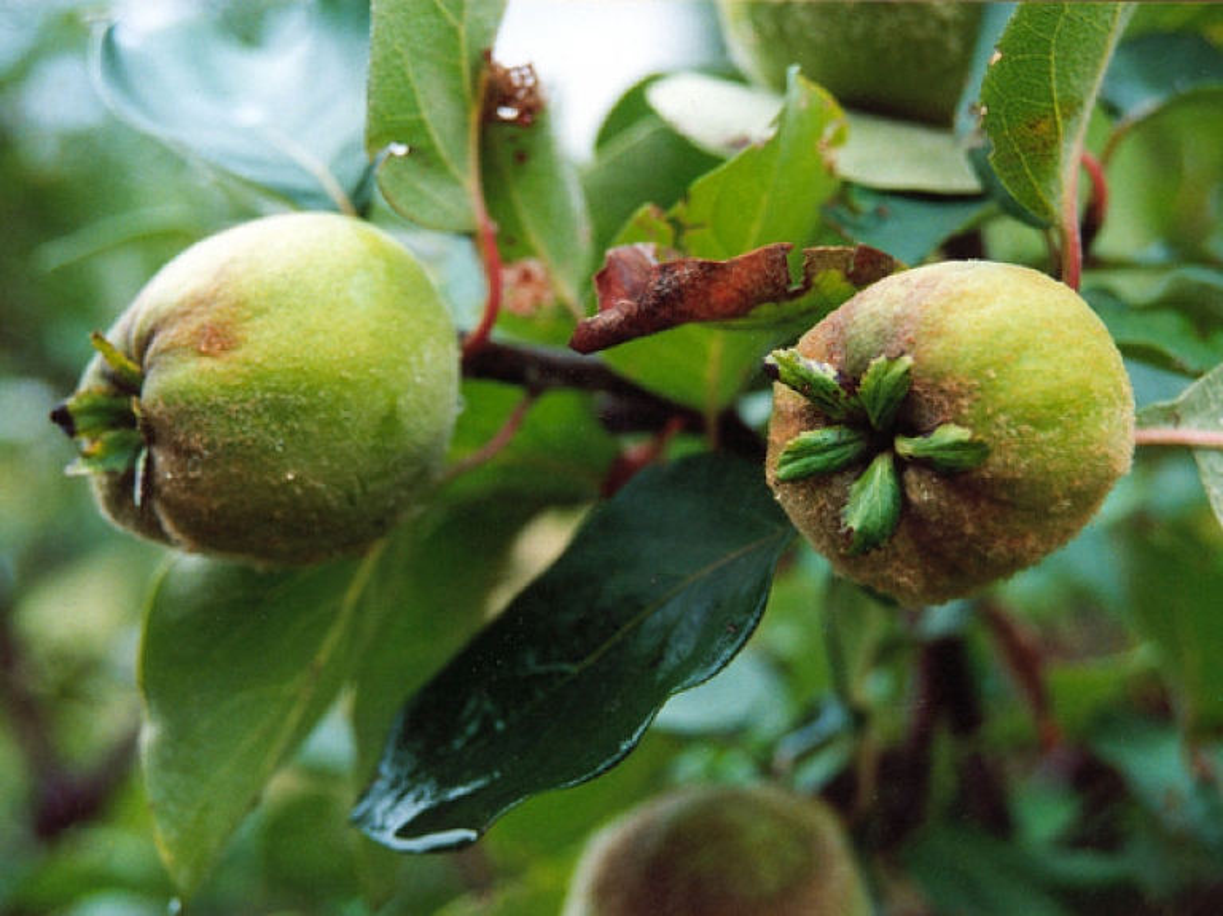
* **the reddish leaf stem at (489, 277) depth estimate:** 27.3 centimeters
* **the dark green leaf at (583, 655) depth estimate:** 24.9 centimeters
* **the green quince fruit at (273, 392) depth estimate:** 23.2 centimeters
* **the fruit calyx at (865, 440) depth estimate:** 20.4 centimeters
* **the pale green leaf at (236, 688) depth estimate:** 27.7 centimeters
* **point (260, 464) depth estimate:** 23.4 centimeters
